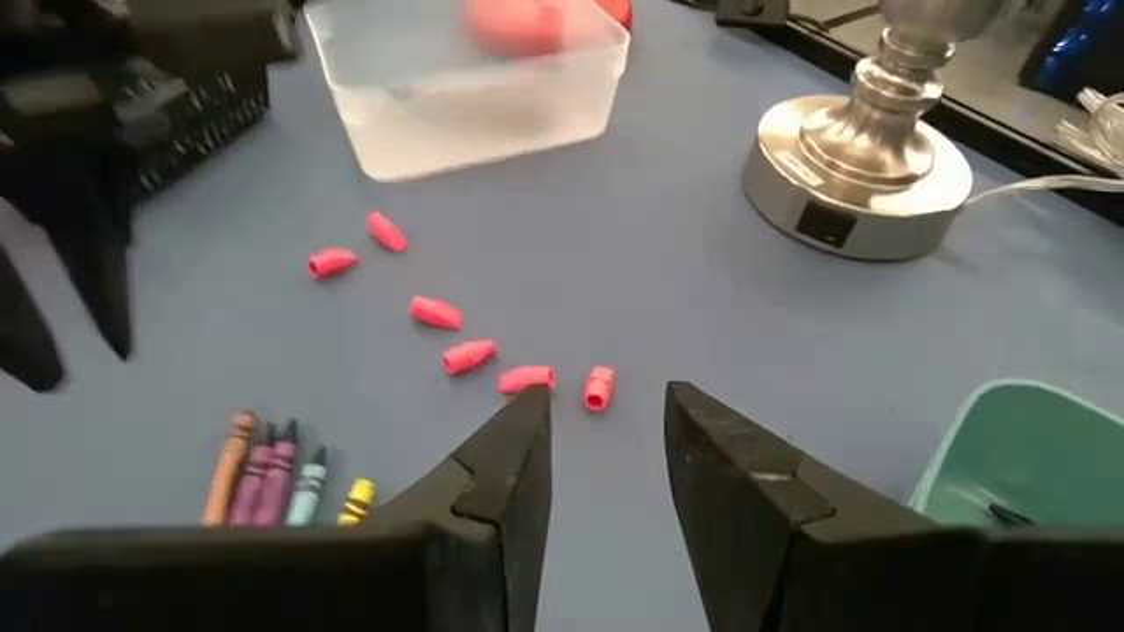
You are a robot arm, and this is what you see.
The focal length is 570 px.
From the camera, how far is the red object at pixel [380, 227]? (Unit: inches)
12.6 in.
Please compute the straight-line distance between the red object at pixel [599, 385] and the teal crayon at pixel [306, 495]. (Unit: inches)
That's roughly 5.0 in.
